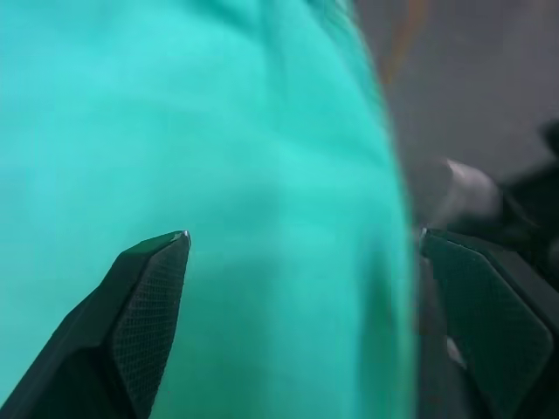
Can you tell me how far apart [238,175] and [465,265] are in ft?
0.267

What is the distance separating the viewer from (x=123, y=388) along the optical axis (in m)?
0.064

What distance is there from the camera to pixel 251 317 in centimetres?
10.8

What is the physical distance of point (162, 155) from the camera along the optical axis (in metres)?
0.129

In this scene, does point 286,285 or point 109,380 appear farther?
point 286,285

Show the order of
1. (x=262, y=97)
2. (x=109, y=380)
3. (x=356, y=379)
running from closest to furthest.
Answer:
(x=109, y=380) < (x=356, y=379) < (x=262, y=97)

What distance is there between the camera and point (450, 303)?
0.093 metres

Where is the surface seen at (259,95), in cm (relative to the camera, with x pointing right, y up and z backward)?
(-0.8, 4.9, -14.5)

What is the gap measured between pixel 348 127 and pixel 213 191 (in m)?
0.059

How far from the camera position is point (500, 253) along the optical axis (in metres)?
0.079

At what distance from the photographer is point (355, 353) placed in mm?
108

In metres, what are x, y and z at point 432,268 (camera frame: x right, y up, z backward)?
(0.045, -0.016, -0.100)

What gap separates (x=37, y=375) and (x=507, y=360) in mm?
87

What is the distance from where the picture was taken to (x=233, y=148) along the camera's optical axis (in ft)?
0.442

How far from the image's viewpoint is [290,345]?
0.349 feet

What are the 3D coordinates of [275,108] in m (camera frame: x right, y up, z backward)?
(-0.001, 0.043, -0.144)

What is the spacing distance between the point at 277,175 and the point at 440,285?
68 mm

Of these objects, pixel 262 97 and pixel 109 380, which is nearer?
pixel 109 380

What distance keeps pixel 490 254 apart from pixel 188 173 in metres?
0.099

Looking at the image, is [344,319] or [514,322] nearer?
[514,322]

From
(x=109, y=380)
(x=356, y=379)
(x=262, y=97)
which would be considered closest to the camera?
(x=109, y=380)

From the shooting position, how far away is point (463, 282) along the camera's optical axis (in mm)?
86
